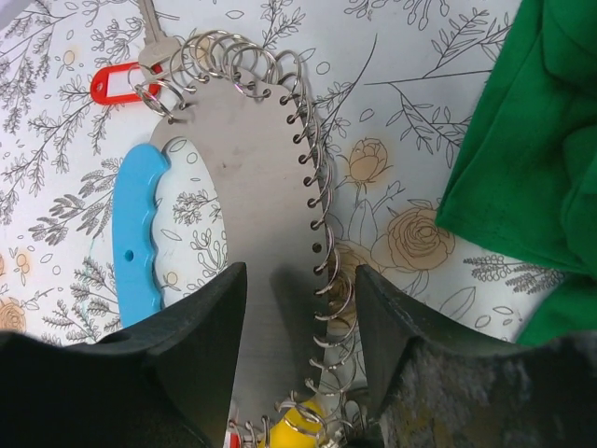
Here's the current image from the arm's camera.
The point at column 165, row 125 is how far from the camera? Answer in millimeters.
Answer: 192
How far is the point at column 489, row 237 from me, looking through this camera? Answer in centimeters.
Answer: 13.9
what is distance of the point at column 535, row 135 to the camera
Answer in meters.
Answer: 0.129
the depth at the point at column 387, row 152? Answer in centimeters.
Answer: 15.5
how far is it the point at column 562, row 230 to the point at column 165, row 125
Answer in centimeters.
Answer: 18.4
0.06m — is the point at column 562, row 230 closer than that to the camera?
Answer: No.
